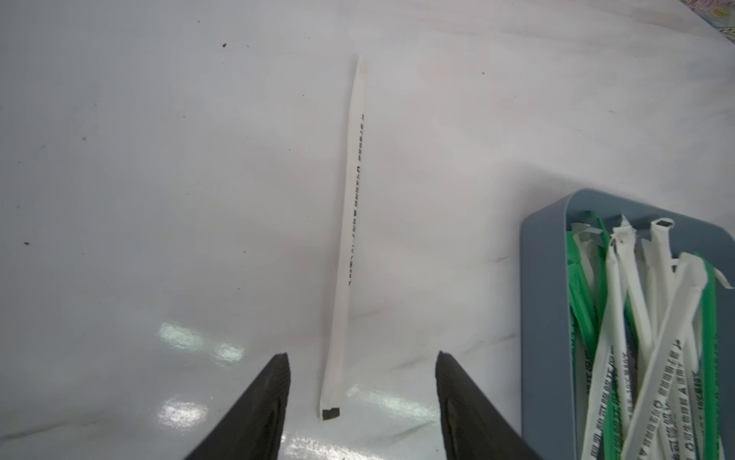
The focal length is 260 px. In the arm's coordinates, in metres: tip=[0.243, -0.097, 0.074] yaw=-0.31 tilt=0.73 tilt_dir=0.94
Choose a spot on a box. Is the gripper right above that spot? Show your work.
Box: at (544, 279)
Spot straight below the gripper: (336, 338)
Offset right in the image ≈ 0.137 m
Offset up in the image ≈ 0.032 m
Image right, in the arm's axes = (cos(yaw), sin(yaw)) = (cos(-0.31), sin(-0.31)) = (0.952, -0.305)
Image up, in the arm's axes = (-sin(yaw), cos(yaw)) = (0.305, 0.952)
Move = offset right × image right + offset up × image up = 0.137 × (0.952, -0.305) + 0.032 × (0.305, 0.952) = (0.140, -0.011) m
Goal = tip + move = (0.243, -0.097) + (0.140, -0.011) = (0.383, -0.108) m
Length of the move = √(0.140² + (-0.011)²) = 0.140 m
Lined up (within 0.02 m)? 0.140 ≥ 0.02, so no
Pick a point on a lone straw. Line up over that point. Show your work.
Lone straw: at (347, 222)
Spot straight below the gripper: (336, 338)
Offset right in the image ≈ 0.005 m
Offset up in the image ≈ 0.066 m
Image right, in the arm's axes = (cos(yaw), sin(yaw)) = (cos(-0.31), sin(-0.31)) = (0.952, -0.305)
Image up, in the arm's axes = (-sin(yaw), cos(yaw)) = (0.305, 0.952)
Move = offset right × image right + offset up × image up = 0.005 × (0.952, -0.305) + 0.066 × (0.305, 0.952) = (0.025, 0.061) m
Goal = tip + move = (0.243, -0.097) + (0.025, 0.061) = (0.268, -0.036) m
Length of the move = √(0.025² + 0.061²) = 0.066 m
Already lined up (within 0.02 m)? 0.066 ≥ 0.02, so no
